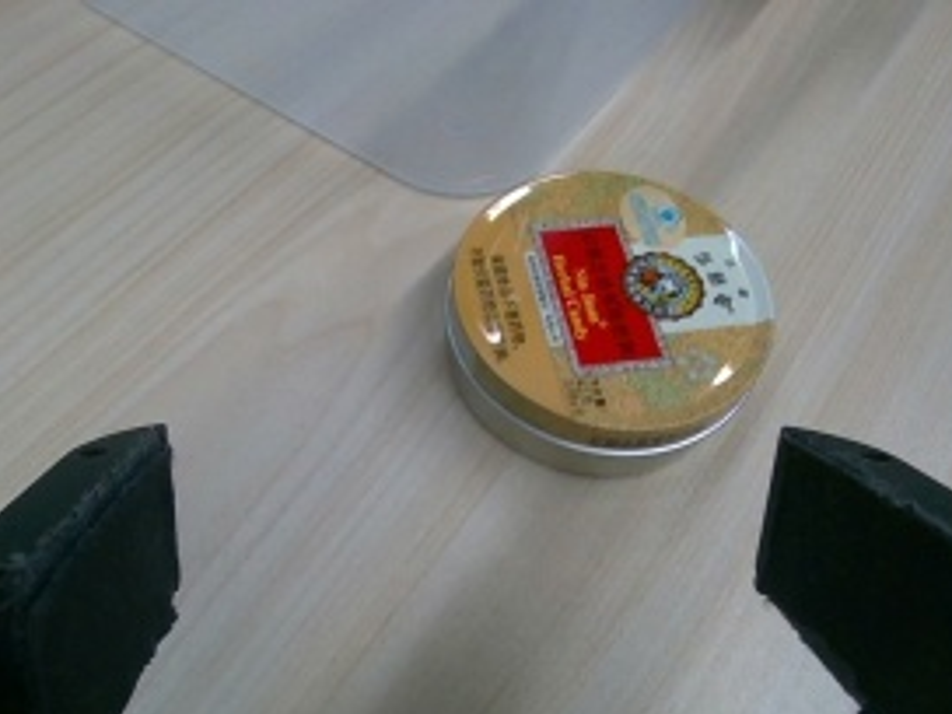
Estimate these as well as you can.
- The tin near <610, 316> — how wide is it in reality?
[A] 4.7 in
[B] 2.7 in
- B
